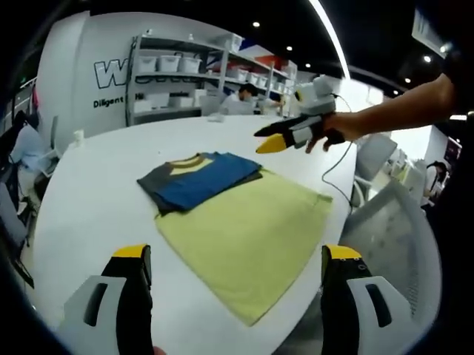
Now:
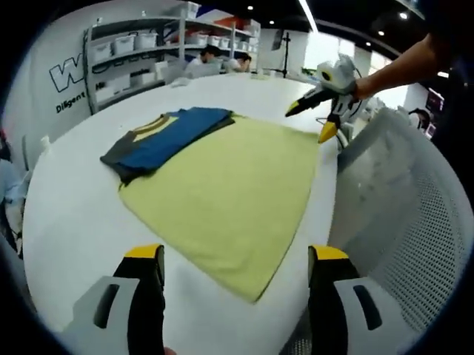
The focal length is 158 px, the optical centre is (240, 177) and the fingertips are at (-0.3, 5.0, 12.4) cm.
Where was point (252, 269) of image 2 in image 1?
[254, 302]
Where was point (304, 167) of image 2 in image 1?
[315, 227]
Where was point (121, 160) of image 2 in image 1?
[158, 190]
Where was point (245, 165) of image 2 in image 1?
[265, 221]
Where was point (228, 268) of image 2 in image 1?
[236, 298]
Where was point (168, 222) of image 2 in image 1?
[197, 257]
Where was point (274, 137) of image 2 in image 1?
[294, 197]
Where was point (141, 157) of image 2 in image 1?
[177, 193]
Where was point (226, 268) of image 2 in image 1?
[235, 298]
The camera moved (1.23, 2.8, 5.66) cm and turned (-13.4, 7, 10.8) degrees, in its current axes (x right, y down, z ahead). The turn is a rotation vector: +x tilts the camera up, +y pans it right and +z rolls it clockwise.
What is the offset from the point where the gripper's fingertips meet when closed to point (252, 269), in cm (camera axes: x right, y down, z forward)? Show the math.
In image 1: (254, 302)
Lens distortion: too large to triangulate
Estimated depth: about 13.5 cm
Right of the camera: about 1.2 cm
Down from the camera: about 9.1 cm
Offset = (right, down, depth) - fingertips = (1.2, 9.1, 13.5) - (-0.3, 5.0, 12.4) = (1.5, 4.1, 1.1) cm
Between the fingers? no
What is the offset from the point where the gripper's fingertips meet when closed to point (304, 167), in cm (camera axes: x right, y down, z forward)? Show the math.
In image 1: (315, 227)
Lens distortion: too large to triangulate
Estimated depth: about 26.2 cm
Right of the camera: about 11.4 cm
Down from the camera: about -1.7 cm
Offset = (right, down, depth) - fingertips = (11.4, -1.7, 26.2) - (-0.3, 5.0, 12.4) = (11.7, -6.7, 13.8) cm
Between the fingers? no
